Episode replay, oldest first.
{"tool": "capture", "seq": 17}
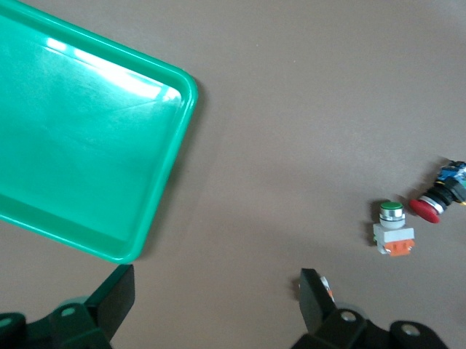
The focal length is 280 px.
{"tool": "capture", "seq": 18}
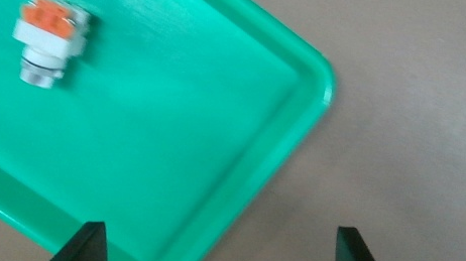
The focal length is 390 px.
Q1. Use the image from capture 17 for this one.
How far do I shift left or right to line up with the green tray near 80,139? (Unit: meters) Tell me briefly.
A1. About 0.183 m to the left, I think.

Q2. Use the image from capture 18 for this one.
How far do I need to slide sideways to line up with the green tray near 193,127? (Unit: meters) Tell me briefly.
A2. About 0.031 m to the left.

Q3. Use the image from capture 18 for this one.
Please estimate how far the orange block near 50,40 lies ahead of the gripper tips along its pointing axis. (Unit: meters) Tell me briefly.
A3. About 0.108 m.

